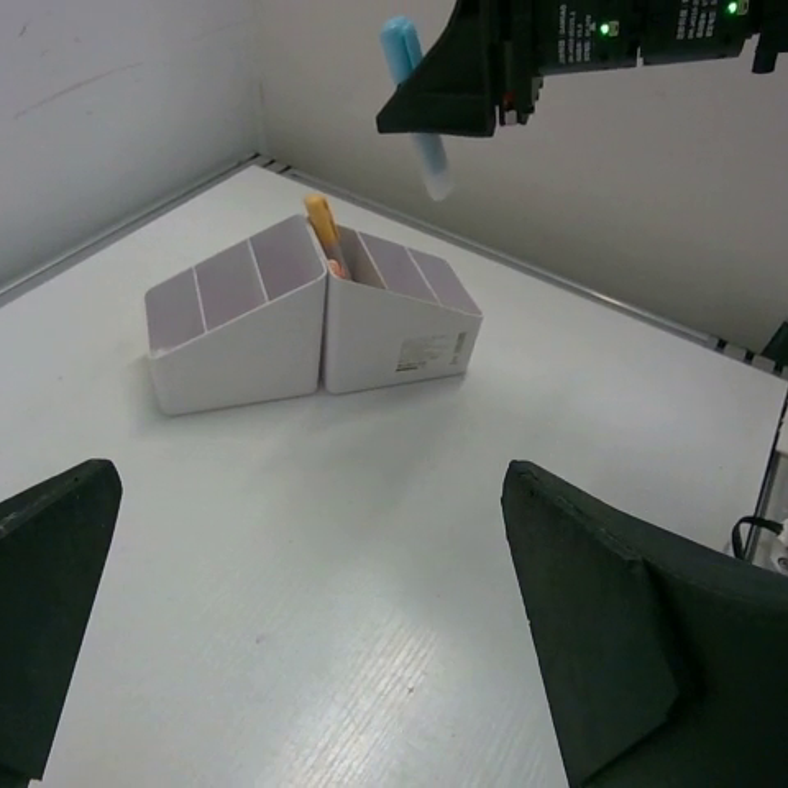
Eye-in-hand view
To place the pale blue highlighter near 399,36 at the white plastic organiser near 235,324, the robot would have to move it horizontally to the left in the image.
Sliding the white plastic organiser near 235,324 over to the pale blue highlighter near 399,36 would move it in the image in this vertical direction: up.
